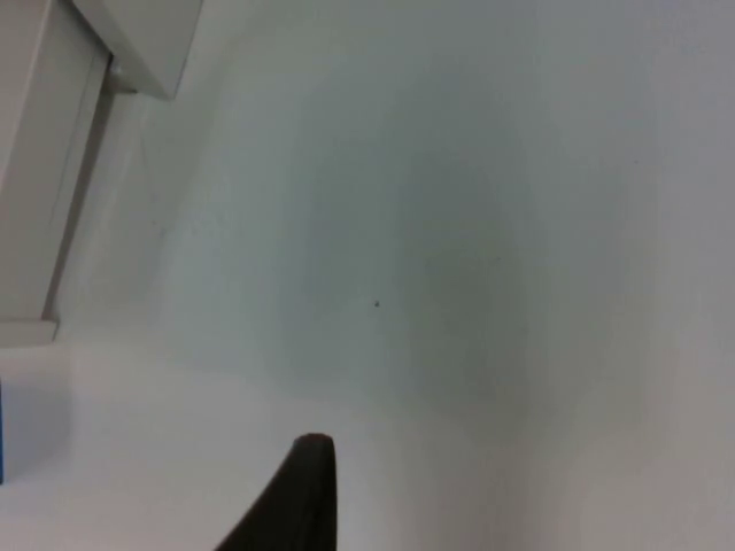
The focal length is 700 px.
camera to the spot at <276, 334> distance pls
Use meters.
The spot at <276, 334> sits about 0.337 m away.

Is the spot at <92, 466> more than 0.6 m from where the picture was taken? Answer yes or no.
no

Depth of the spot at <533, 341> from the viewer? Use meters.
0.333 m or so.

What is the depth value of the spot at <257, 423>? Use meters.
Around 0.330 m.

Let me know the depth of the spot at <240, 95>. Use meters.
Maybe 0.360 m.

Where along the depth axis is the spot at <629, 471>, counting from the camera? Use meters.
It's 0.321 m away.

